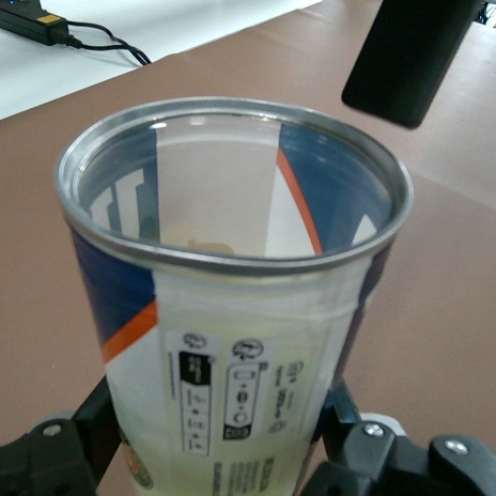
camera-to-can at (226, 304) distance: 82 mm
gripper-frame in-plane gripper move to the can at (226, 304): right 6 mm / up 57 mm
